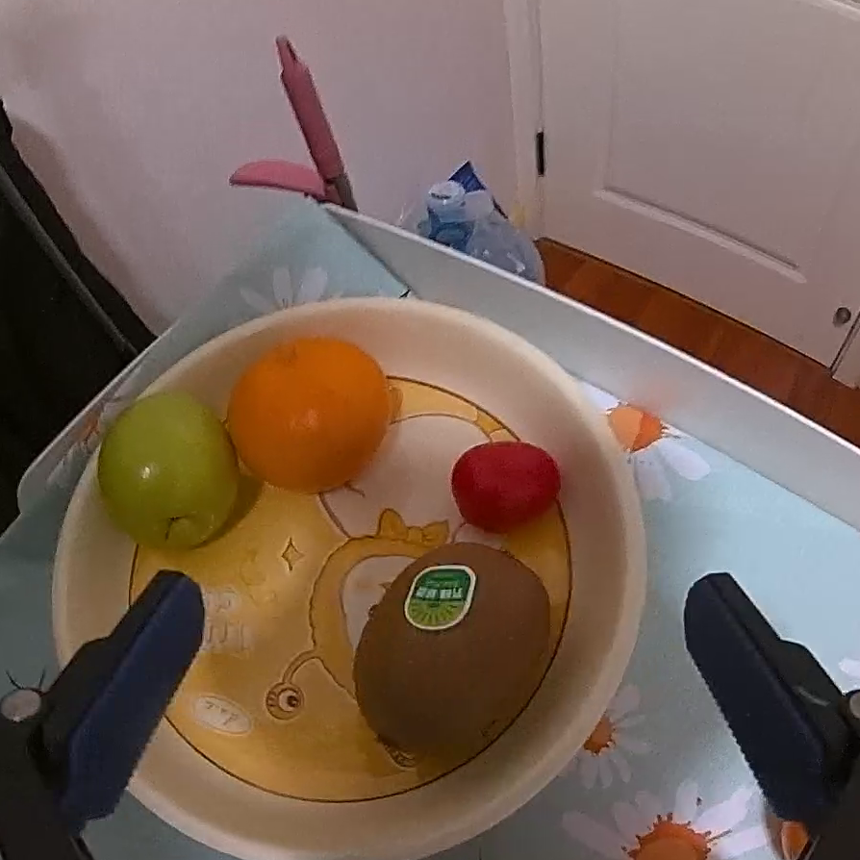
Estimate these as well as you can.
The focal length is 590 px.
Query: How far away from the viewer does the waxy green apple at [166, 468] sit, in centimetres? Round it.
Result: 18 cm
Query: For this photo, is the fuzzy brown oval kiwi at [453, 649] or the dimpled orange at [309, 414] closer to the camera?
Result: the fuzzy brown oval kiwi
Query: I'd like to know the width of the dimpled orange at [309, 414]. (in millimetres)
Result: 55 mm
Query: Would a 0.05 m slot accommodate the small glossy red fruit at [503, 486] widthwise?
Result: yes
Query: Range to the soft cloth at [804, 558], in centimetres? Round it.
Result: 18 cm
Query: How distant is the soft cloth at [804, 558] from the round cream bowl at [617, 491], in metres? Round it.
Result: 0.08 m
